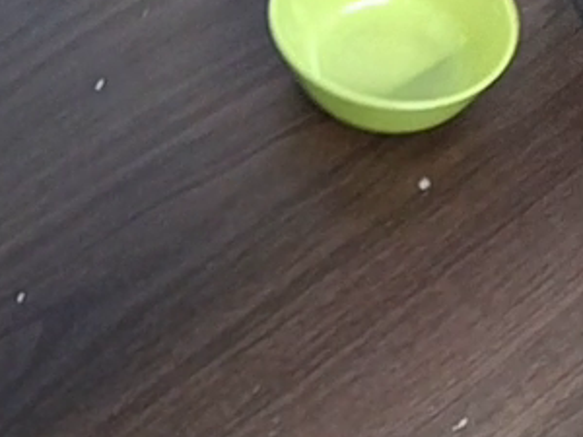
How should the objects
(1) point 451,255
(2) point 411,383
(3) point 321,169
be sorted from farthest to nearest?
(3) point 321,169 > (1) point 451,255 > (2) point 411,383

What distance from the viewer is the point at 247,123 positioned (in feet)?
1.073

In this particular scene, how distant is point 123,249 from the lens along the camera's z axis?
0.301m

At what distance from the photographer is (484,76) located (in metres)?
0.288

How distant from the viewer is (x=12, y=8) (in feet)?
1.222

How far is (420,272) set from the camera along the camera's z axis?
29.1 centimetres

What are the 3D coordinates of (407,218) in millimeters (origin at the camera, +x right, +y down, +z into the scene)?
(54, 0, 302)

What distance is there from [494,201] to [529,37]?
10.9 centimetres

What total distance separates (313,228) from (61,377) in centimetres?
13.5

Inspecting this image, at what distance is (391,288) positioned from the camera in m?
0.288

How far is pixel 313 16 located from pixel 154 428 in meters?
0.212

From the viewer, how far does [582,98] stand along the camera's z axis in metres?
0.328

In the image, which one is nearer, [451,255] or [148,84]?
[451,255]

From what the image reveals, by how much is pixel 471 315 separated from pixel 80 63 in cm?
24.7

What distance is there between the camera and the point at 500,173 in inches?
12.22

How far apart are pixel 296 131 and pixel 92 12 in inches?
5.90

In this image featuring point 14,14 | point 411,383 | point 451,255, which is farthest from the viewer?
point 14,14

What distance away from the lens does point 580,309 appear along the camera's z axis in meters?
0.281

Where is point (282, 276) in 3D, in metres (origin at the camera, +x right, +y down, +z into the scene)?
(-0.004, 0.026, 0.293)

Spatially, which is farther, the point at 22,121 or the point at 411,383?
the point at 22,121

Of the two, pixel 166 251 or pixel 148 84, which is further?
pixel 148 84

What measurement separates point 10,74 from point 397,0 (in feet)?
0.720

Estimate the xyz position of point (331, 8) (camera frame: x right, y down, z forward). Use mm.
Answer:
(21, -109, 327)
